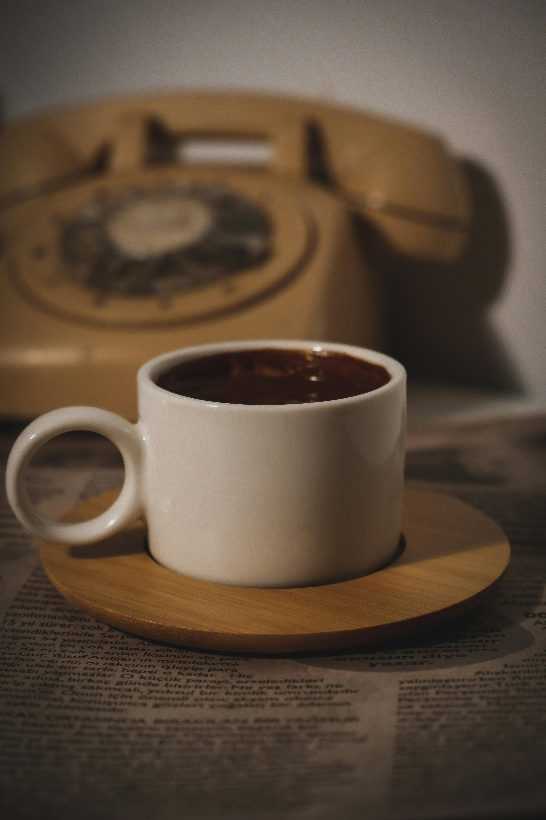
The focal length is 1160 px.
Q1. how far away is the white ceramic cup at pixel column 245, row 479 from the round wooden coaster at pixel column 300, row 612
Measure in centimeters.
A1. 3.2cm.

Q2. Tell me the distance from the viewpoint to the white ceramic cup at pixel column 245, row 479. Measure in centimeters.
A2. 26.3cm.

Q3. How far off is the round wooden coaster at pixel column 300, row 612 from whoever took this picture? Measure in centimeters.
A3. 26.0cm.

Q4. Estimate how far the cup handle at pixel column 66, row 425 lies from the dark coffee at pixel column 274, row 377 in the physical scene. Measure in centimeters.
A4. 6.0cm.

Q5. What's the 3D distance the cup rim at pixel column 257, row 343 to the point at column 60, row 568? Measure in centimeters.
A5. 8.0cm.

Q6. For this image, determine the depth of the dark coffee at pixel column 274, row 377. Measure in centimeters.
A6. 31.0cm.

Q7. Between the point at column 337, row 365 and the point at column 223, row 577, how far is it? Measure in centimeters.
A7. 6.7cm.

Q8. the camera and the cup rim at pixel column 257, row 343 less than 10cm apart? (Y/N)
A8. N.

